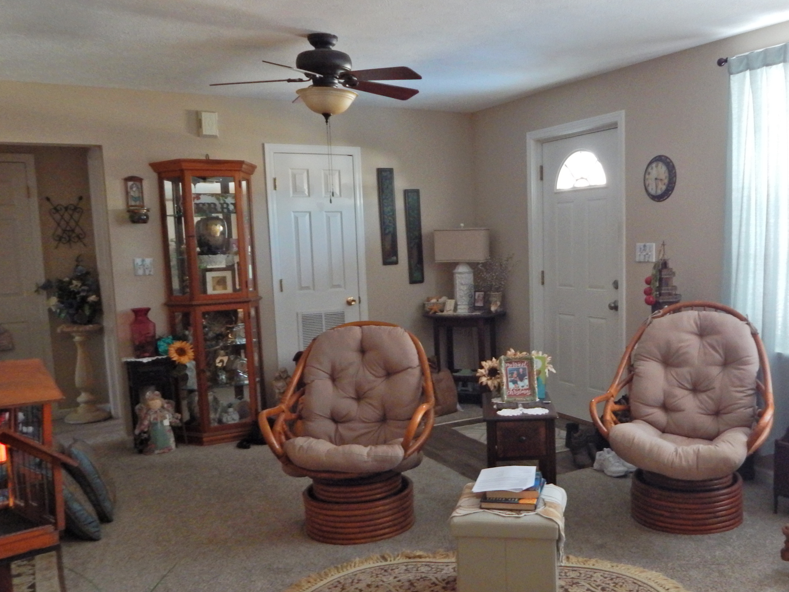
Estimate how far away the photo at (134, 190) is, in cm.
467.6
